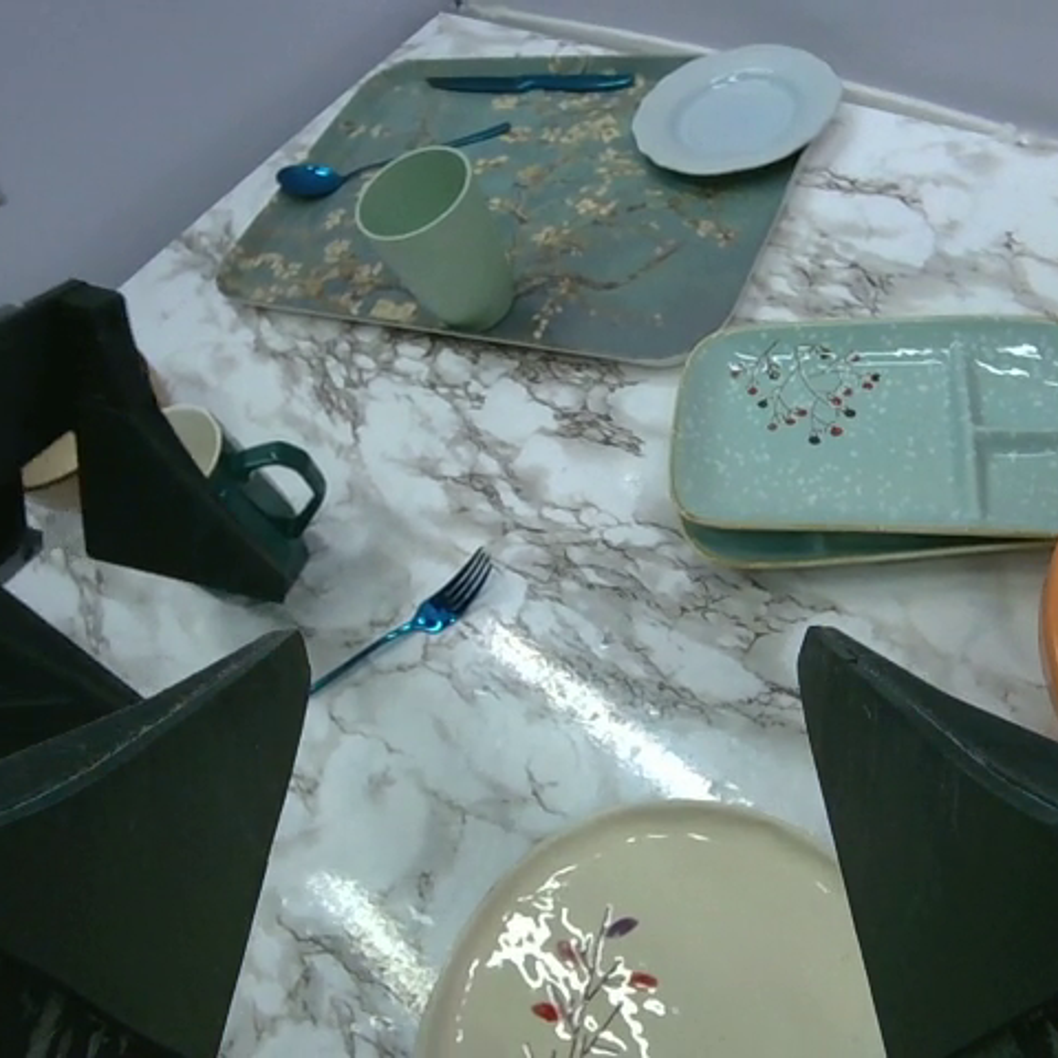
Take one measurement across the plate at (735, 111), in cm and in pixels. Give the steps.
Physical size ≈ 15.0 cm
Opposite edges: (633, 132), (840, 88)
Size in the image = √((840 - 633)² + (132 - 88)²) = 212 px
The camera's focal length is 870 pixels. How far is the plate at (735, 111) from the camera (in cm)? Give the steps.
Depth = focal length · physical size / size in the image = 870 · 15.0 / 212 = 61.6 cm
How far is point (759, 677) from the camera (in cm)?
42.6
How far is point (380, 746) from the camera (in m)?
0.466
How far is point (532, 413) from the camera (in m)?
0.559
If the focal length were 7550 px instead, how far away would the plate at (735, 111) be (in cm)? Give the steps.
Depth = focal length · physical size / size in the image = 7550 · 15.0 / 212 = 534.2 cm
